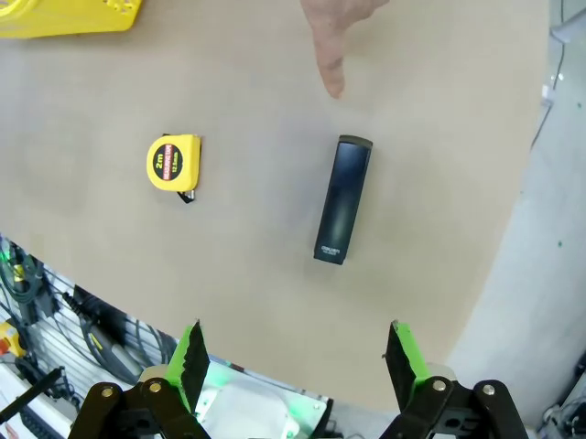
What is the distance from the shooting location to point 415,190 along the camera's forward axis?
0.997ft

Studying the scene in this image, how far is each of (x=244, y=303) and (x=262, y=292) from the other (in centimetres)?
3.0

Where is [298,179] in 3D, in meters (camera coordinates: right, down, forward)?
(0.011, -0.052, 0.339)

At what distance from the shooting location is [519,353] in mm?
1114

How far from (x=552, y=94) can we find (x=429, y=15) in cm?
103.9

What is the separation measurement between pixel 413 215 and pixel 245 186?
0.18m

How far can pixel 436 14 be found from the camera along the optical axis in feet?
0.84

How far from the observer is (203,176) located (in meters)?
0.37

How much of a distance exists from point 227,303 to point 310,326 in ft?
0.35

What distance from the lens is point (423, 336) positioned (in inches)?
12.95

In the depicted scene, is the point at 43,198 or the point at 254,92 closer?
the point at 254,92

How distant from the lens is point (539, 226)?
967mm

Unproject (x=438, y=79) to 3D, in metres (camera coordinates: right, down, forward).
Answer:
(0.144, -0.144, 0.273)

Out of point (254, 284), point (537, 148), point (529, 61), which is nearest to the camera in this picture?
point (529, 61)

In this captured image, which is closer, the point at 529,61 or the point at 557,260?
the point at 529,61

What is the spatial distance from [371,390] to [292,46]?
1.307 feet

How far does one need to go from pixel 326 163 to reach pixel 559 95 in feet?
3.79

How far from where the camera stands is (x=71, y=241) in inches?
18.73

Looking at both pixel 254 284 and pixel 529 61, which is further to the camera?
pixel 254 284

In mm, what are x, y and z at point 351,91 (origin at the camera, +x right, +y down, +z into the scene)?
(63, -136, 303)

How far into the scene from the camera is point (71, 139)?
17.07 inches

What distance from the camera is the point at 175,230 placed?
400 mm

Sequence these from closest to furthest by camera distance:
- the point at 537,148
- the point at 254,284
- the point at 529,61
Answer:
the point at 529,61 < the point at 254,284 < the point at 537,148
